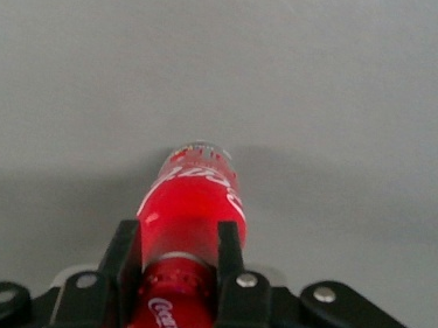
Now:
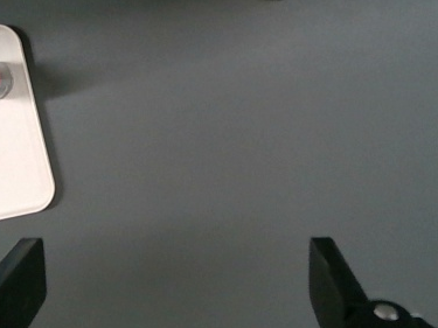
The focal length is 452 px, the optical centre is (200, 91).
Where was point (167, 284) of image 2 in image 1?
hidden
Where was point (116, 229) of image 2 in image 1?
[18, 179]
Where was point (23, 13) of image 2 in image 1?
out of view
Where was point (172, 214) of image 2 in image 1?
[115, 173]
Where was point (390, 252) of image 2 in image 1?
[437, 298]
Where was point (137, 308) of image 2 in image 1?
hidden
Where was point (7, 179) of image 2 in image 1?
out of view
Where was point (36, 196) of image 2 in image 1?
out of view
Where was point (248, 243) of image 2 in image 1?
hidden
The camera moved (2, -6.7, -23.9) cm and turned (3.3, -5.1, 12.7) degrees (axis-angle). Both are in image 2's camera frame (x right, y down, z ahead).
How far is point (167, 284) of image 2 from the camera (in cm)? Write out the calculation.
Same point in image 1: hidden, so can't triangulate
Depth by eye ≈ 61.5 cm
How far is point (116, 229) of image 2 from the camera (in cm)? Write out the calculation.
Same point in image 1: (18, 179)
Lens distortion: small
Without the rotation = (18, 179) rotated by (-3.3, 5.1, -12.7) degrees = (87, 236)
Parallax in x = 87 - 116 = -29 px
Pixels from centre = 87 - 200 = -113 px
Depth = (focal length × move right - pixels from centre × move ahead) / parallax = (452 × 2 - (-113) × (-23.9)) / (-29) = (904 - 2700.7) / (-29) = -1796.7 / (-29) = 62.0 cm
